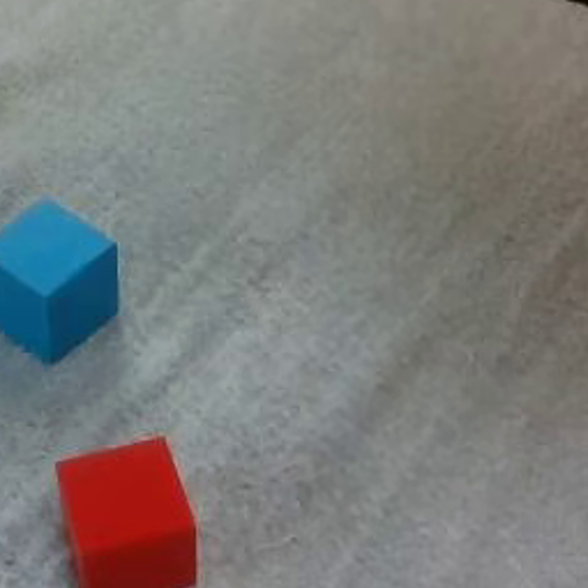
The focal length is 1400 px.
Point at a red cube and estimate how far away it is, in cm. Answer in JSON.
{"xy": [130, 517], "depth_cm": 45.0}
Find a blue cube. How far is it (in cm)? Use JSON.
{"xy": [47, 270], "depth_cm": 52.2}
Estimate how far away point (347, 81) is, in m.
0.655
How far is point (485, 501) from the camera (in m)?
0.500
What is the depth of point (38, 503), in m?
0.499
